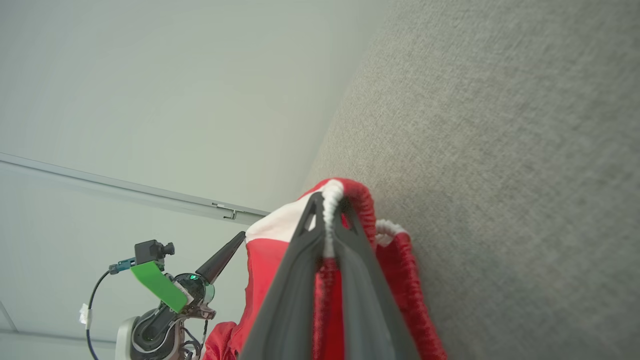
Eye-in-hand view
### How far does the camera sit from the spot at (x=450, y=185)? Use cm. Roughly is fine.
~11 cm.

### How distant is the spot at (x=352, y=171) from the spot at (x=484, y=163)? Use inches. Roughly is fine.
~4 in.

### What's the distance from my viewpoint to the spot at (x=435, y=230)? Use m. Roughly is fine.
~0.11 m.

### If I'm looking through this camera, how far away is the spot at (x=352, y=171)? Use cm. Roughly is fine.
~21 cm.

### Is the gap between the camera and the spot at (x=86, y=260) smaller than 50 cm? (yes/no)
No.

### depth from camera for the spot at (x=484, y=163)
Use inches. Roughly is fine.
~4 in.

